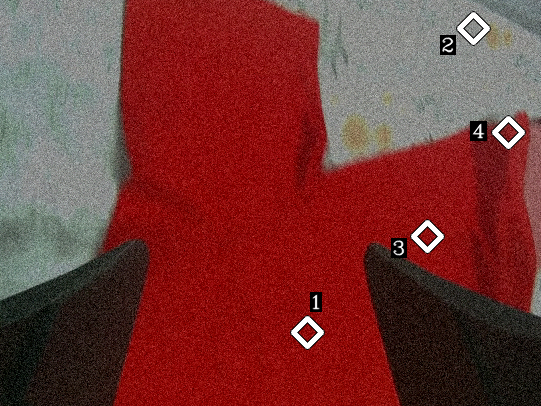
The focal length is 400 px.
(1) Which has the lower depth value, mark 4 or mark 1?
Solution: Mark 1.
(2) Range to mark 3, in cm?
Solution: 45.4 centimetres.
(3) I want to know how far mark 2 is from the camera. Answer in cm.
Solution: 49.5 centimetres.
